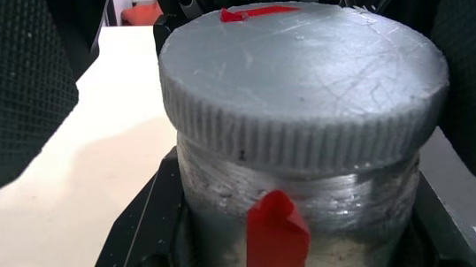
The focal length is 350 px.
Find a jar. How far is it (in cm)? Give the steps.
Pixel: (303, 266)
Endpoints: (180, 170), (418, 170)
Size in pixels = 418 - 180 = 238 px
Real size ≈ 4.1 cm
Distance = focal length * real size / size in pixels = 350 * 4.1 / 238 = 6.0 cm
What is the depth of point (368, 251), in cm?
6.0
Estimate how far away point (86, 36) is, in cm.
8.3
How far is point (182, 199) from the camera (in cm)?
6.6
